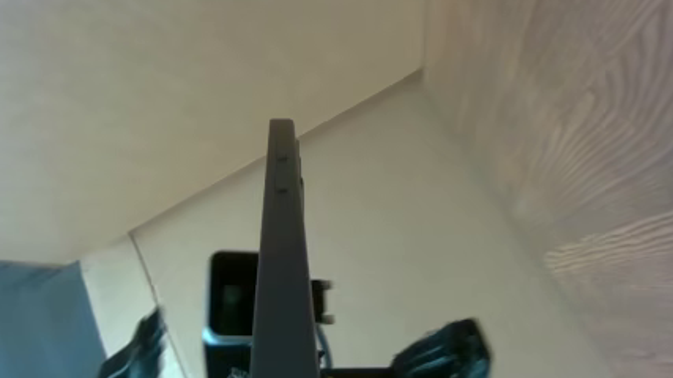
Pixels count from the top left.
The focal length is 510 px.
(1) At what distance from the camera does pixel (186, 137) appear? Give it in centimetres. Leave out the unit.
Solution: 70.9
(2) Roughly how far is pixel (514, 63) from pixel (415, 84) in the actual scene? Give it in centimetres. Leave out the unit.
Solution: 40.0
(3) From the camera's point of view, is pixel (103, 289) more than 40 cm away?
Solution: Yep
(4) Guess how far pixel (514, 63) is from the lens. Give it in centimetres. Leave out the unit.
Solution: 57.2
